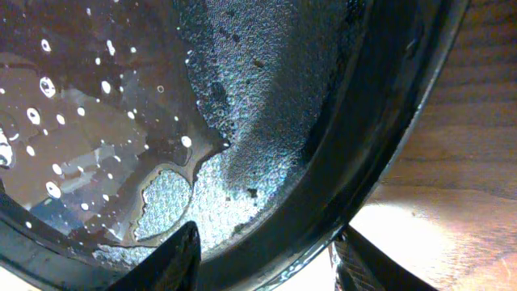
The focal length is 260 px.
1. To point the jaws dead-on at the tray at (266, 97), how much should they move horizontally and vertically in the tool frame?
0.4 centimeters right / 4.9 centimeters up.
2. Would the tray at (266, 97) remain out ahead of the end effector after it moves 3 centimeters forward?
No.
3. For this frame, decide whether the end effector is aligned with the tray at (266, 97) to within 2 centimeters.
No.
